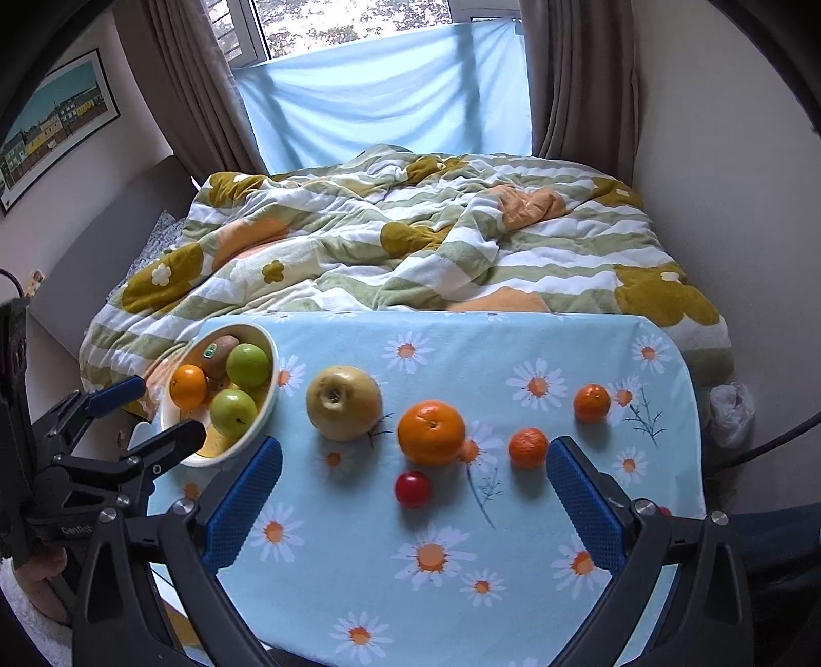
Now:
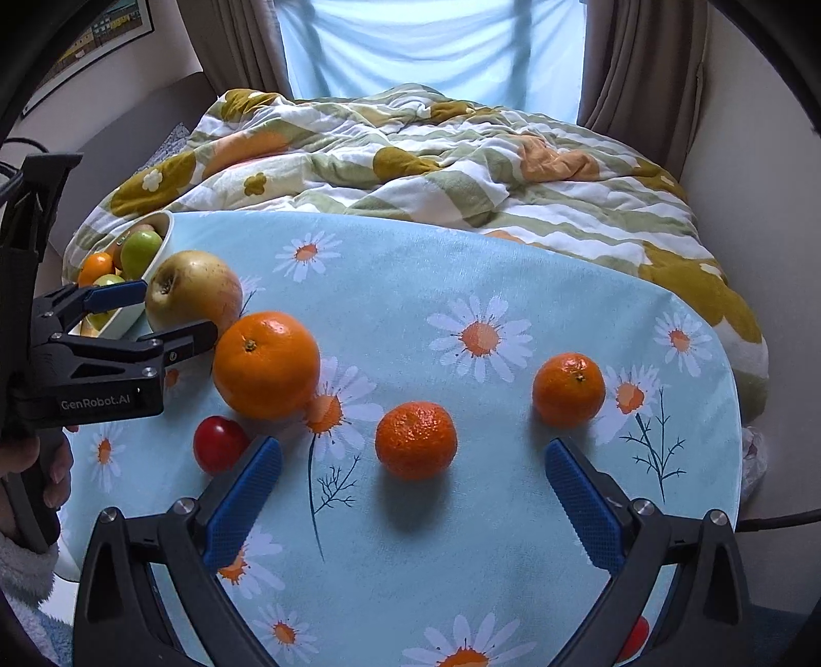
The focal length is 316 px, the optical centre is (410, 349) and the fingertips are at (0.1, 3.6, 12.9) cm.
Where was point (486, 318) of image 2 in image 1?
[537, 373]
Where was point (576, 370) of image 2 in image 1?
[594, 393]
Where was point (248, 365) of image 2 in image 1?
[436, 435]
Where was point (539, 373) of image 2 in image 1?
[575, 399]
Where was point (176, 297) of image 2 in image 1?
[351, 404]
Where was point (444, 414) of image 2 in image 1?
[541, 431]
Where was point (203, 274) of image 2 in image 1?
[364, 384]
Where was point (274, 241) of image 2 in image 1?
[372, 343]
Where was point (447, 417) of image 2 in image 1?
[542, 432]
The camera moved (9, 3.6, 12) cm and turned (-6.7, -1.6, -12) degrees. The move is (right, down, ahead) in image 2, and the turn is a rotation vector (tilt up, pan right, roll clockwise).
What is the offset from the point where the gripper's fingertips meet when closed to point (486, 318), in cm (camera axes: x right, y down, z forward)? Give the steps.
Same point in image 1: (537, 373)
Lens distortion: too large to triangulate
Depth ≈ 18.5 cm
Right of the camera ≈ 4.6 cm
Down from the camera ≈ -1.9 cm
From the fingertips = (right, down, depth) - fingertips = (4.6, -1.9, 18.5) - (0.1, 3.6, 12.9) = (4.5, -5.5, 5.6) cm
Would closing now pinch that exact spot? no
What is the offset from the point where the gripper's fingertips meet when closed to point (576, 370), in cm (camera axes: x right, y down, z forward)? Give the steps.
Same point in image 1: (594, 393)
Lens distortion: too large to triangulate
Depth ≈ 13.1 cm
Right of the camera ≈ 7.7 cm
Down from the camera ≈ 0.9 cm
From the fingertips = (right, down, depth) - fingertips = (7.7, 0.9, 13.1) - (0.1, 3.6, 12.9) = (7.6, -2.7, 0.2) cm
Would closing now pinch that exact spot? no
